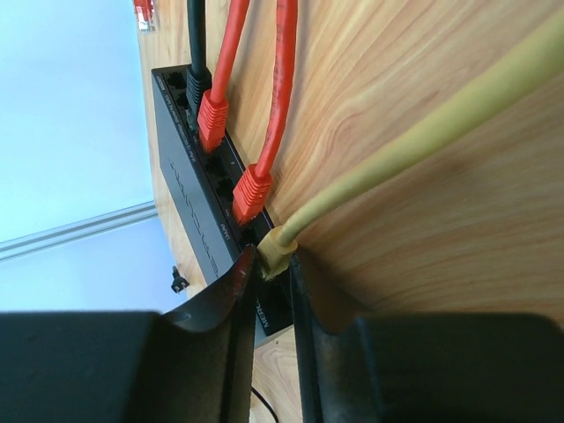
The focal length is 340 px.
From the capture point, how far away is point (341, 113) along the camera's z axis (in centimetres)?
9.5

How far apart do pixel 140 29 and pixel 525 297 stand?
11.01 inches

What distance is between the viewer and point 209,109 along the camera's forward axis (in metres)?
0.15

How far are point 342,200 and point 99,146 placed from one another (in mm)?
504

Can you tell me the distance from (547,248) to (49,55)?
419 mm

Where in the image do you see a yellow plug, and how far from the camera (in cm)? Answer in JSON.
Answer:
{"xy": [278, 249], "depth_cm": 12.8}

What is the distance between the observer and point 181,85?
193mm

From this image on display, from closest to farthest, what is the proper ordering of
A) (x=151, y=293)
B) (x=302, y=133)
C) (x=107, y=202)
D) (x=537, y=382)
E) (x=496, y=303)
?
(x=537, y=382)
(x=496, y=303)
(x=302, y=133)
(x=107, y=202)
(x=151, y=293)

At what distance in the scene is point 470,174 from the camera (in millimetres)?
65

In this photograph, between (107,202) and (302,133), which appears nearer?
(302,133)

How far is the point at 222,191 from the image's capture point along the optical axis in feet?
0.55

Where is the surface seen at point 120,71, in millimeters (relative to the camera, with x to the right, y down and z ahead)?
(-182, -159, 389)

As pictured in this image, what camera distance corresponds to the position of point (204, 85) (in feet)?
0.49

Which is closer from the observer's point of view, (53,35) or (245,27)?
(245,27)

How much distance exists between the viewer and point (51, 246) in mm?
713

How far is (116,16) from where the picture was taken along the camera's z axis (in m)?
0.33

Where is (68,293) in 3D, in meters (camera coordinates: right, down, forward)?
(-0.433, 0.173, 0.697)

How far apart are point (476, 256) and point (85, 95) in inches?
17.70

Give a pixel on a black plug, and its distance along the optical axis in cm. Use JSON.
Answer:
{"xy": [196, 81], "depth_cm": 14.8}
